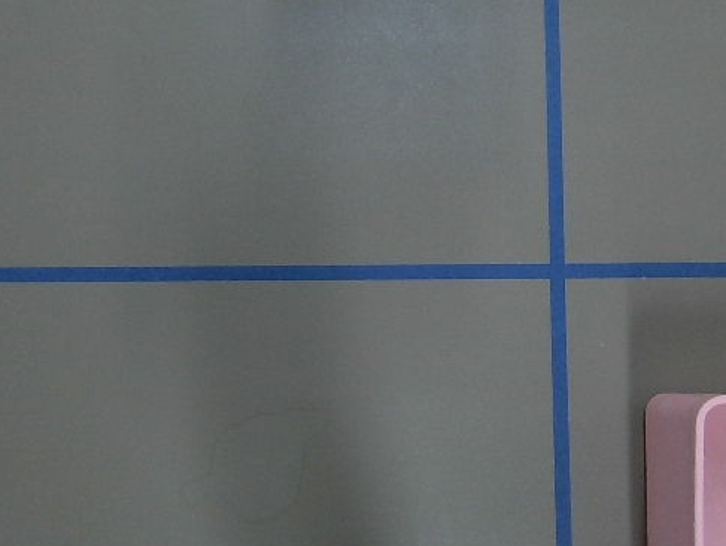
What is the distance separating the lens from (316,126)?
0.473 meters

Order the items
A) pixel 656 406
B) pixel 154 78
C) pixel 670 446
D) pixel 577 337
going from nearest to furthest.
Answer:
pixel 670 446 → pixel 656 406 → pixel 577 337 → pixel 154 78

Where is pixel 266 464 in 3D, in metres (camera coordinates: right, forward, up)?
(-0.064, 0.458, -0.126)

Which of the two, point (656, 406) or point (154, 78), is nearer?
point (656, 406)

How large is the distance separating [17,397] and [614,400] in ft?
1.301

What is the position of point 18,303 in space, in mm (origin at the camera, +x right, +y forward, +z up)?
(-233, 474, -21)

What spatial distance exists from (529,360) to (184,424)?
0.233 m

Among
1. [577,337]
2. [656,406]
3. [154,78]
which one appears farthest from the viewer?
[154,78]

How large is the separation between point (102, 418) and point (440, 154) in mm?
288

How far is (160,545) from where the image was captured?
458 mm

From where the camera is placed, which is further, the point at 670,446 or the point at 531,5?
the point at 531,5

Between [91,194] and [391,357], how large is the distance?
0.233 metres

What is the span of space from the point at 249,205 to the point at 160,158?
7.0 centimetres

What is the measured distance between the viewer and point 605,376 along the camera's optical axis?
1.475 feet

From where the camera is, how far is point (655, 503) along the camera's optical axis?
1.379 feet

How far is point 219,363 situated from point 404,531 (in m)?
0.164

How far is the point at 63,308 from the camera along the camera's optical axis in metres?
0.473

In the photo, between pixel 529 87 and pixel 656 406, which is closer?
pixel 656 406

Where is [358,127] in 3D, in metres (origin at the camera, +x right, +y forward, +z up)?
(-0.003, 0.472, 0.100)

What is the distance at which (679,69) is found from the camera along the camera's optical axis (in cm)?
46.2

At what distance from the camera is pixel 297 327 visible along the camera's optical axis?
464 millimetres

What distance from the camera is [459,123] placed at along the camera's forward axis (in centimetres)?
46.8

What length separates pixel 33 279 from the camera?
1.560 ft
